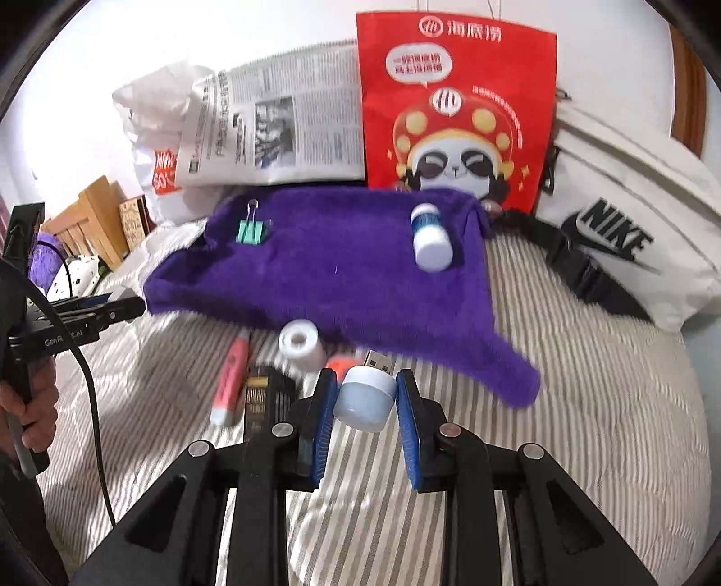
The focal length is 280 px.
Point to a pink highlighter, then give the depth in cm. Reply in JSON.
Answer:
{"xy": [232, 374], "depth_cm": 19.4}

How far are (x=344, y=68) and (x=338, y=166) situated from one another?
0.136 m

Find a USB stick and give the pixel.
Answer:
[379,361]

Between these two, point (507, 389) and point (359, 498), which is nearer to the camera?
point (359, 498)

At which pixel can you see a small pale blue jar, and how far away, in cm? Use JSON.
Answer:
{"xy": [365, 397], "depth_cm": 10.4}

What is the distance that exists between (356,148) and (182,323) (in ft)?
0.957

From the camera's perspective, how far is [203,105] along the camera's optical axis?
0.912 ft

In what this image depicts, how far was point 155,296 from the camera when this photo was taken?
24.4 cm

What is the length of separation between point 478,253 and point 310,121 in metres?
0.267

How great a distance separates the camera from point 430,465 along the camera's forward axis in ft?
0.211

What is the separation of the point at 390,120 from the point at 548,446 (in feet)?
1.168

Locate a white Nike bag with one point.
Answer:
(631, 235)

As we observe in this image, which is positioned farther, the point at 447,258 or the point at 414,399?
the point at 447,258

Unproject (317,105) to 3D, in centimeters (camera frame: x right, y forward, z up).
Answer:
(-6.2, 27.9, 25.5)

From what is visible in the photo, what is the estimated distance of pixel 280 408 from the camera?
0.564 ft

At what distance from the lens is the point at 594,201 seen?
0.216 meters

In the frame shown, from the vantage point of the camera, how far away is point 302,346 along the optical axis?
7.33 inches

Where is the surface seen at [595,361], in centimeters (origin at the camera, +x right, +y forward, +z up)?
(20.5, 18.3, -4.8)

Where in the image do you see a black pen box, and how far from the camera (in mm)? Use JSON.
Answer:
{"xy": [264, 397], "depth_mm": 180}

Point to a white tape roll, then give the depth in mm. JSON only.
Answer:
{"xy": [301, 343], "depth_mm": 193}

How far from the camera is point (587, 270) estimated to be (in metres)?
0.218

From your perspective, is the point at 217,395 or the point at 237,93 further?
the point at 237,93

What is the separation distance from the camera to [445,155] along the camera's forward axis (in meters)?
0.284
